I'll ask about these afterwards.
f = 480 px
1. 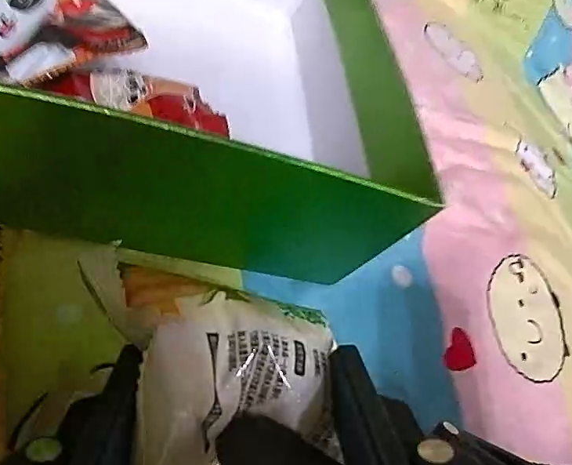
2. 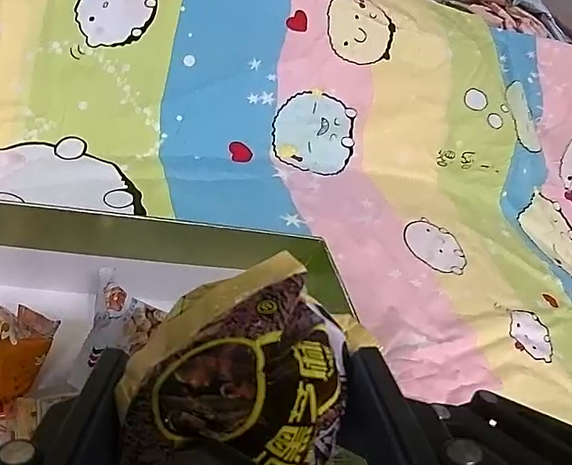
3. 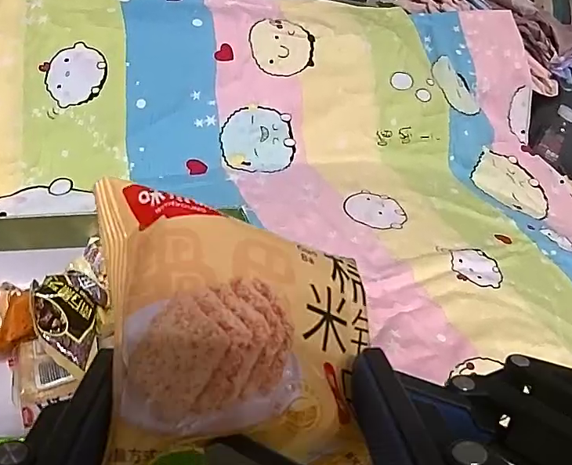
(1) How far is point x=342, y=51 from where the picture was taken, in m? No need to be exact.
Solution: 0.66m
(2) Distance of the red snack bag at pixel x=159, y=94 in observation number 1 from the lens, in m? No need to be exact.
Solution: 0.19m
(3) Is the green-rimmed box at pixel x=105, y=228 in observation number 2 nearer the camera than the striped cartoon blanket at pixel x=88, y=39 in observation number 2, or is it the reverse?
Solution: the green-rimmed box
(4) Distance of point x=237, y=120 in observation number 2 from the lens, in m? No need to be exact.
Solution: 0.46m
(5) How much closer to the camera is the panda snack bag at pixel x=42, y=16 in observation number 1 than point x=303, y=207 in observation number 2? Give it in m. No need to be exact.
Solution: 0.30m
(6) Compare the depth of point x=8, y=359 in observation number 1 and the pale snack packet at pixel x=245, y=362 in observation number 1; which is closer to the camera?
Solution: the pale snack packet at pixel x=245, y=362 in observation number 1
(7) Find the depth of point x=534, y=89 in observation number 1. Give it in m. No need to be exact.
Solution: 0.57m
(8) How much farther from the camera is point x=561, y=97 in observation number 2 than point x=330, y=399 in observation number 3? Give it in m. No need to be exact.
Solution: 0.57m
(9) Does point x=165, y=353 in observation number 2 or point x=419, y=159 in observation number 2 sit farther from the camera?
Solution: point x=419, y=159 in observation number 2
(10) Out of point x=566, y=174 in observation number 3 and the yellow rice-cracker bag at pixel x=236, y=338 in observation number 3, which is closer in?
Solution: the yellow rice-cracker bag at pixel x=236, y=338 in observation number 3
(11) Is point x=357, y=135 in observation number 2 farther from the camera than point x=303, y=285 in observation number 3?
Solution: yes
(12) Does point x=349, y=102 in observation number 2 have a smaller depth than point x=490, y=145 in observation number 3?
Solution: yes
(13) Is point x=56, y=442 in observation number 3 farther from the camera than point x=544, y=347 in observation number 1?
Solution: no
